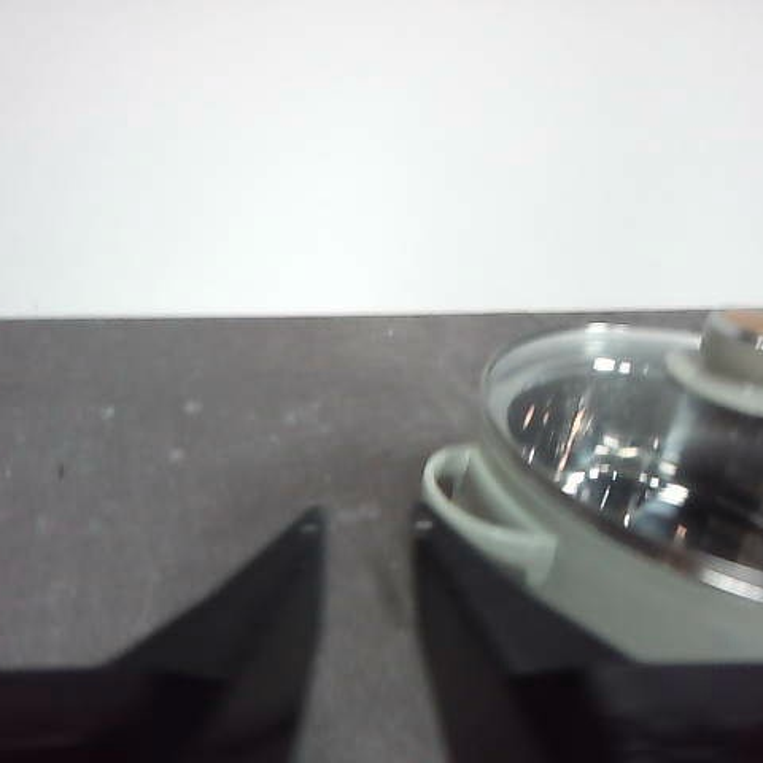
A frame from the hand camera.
Question: Am I, at my fingertips, closer than 0.2 m to the lid?
Answer: No

